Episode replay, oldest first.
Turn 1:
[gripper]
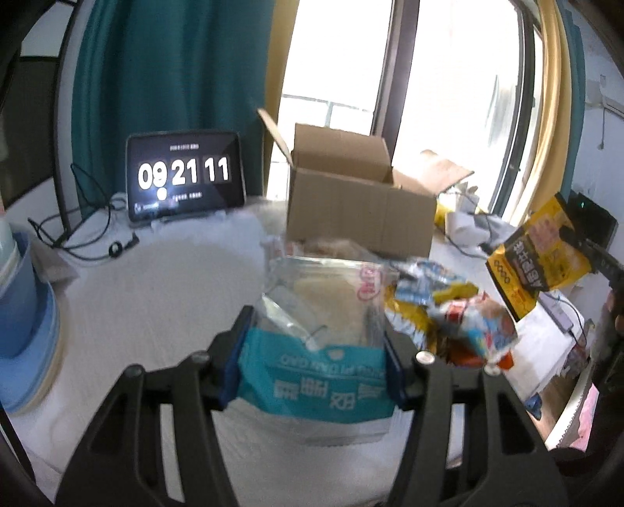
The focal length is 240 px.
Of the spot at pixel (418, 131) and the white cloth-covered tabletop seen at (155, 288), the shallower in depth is the white cloth-covered tabletop seen at (155, 288).
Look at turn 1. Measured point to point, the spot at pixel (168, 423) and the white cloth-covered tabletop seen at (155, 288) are 17.8 cm apart.
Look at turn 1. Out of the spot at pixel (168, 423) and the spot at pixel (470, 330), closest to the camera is the spot at pixel (168, 423).
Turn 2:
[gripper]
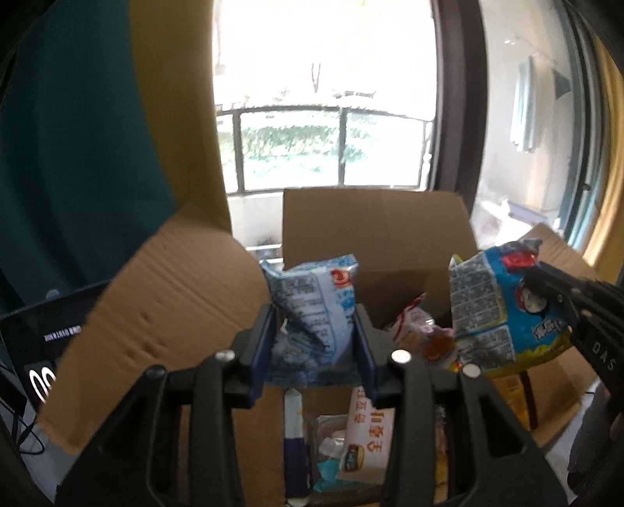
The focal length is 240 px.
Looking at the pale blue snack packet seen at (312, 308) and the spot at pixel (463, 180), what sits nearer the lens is the pale blue snack packet seen at (312, 308).
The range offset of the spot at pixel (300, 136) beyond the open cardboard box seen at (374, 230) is 127.7 cm.
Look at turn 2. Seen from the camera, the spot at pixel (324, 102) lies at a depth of 141.6 cm.
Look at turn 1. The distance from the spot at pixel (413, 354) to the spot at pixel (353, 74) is 224.2 cm.
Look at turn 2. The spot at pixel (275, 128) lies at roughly 148.0 cm from the camera.
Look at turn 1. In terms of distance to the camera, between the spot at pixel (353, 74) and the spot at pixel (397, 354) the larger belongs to the spot at pixel (353, 74).
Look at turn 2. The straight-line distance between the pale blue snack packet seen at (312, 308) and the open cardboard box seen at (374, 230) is 19.1 cm.
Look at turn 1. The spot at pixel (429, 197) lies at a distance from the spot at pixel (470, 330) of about 27.0 cm.
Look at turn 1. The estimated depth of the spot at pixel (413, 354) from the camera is 8.1 cm.
